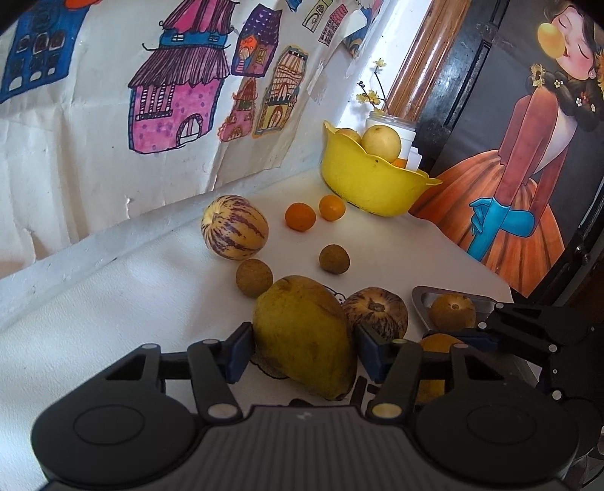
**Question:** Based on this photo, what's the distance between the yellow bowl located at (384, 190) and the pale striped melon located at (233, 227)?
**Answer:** I get 273 millimetres.

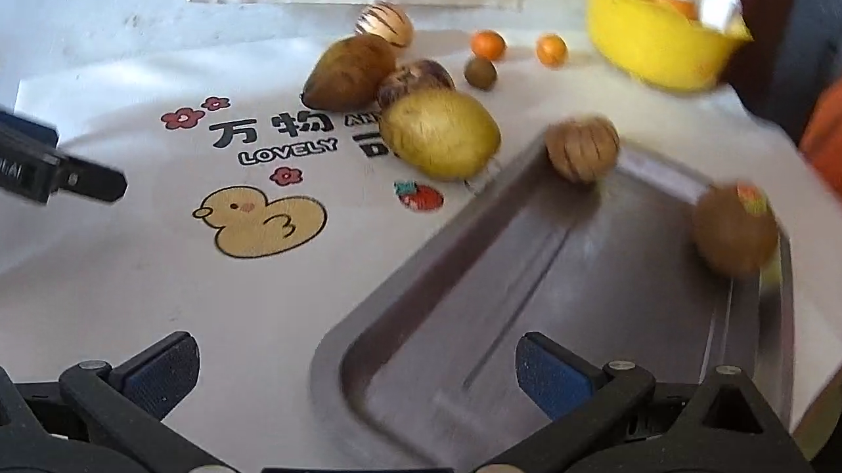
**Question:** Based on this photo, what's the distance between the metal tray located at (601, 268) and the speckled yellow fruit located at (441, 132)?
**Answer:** I get 118 millimetres.

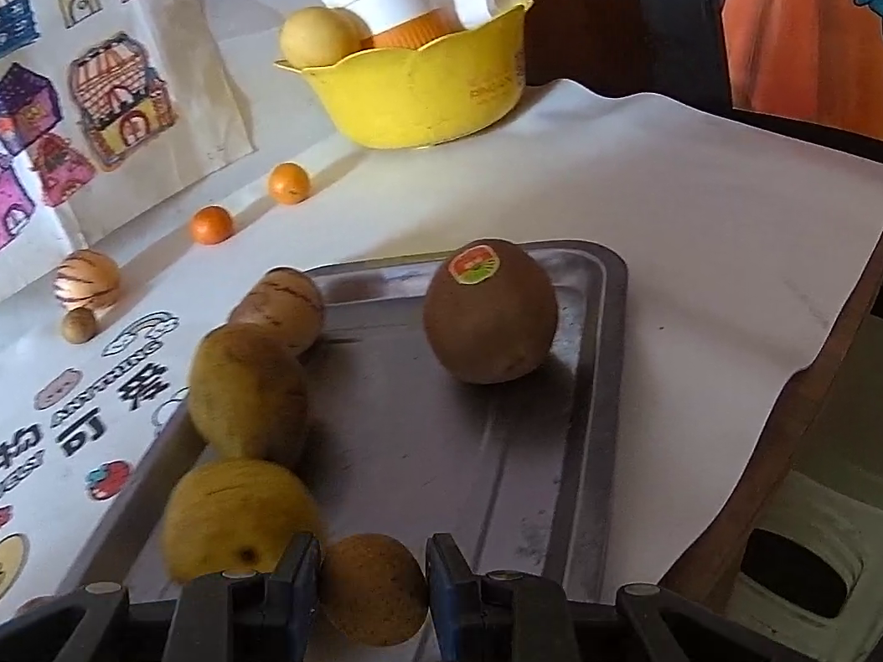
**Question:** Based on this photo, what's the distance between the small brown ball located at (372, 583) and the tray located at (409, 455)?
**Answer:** I get 115 millimetres.

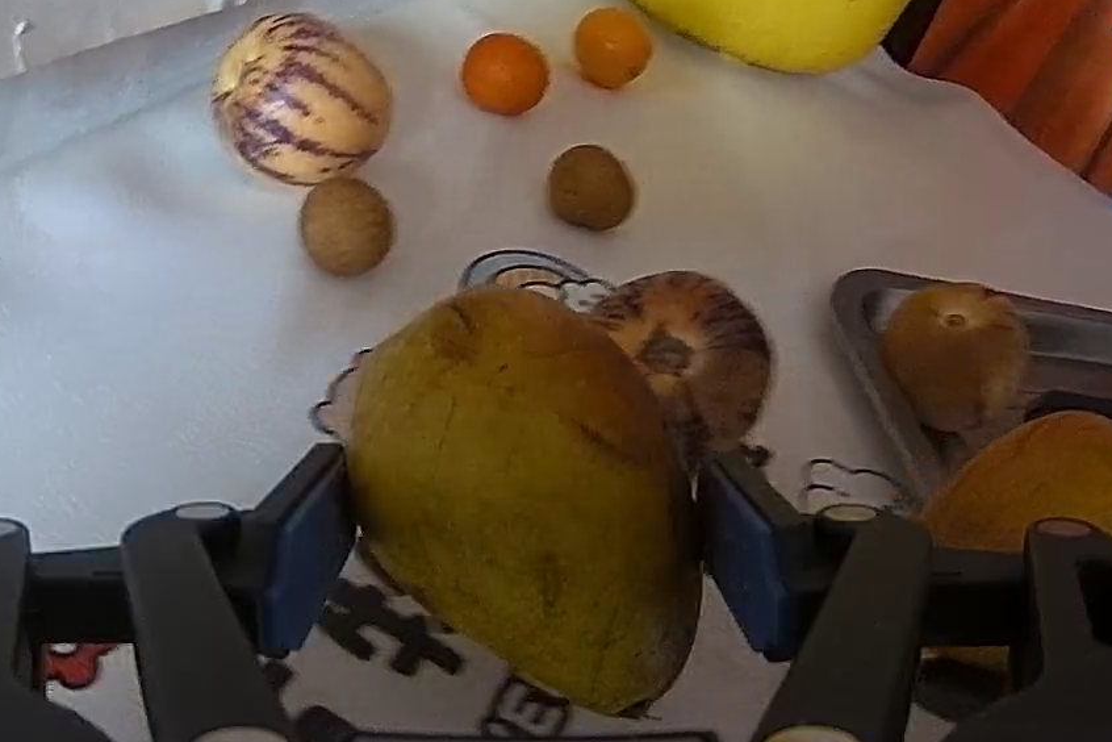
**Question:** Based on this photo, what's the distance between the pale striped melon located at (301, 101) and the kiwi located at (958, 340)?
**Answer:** I get 208 millimetres.

